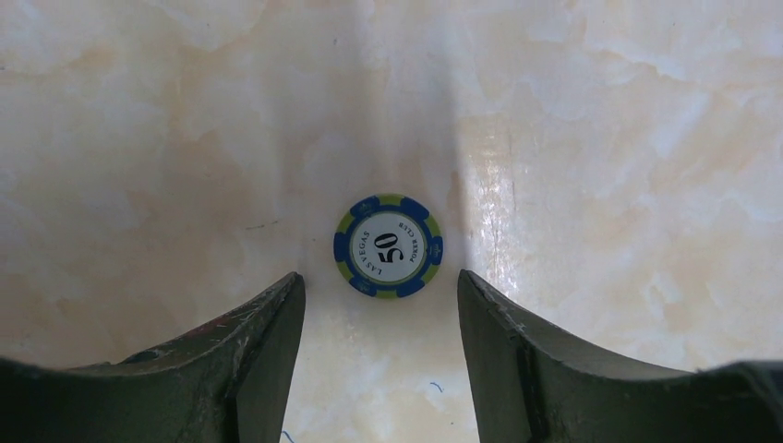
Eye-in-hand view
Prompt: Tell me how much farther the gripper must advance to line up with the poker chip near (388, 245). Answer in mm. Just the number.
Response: 9

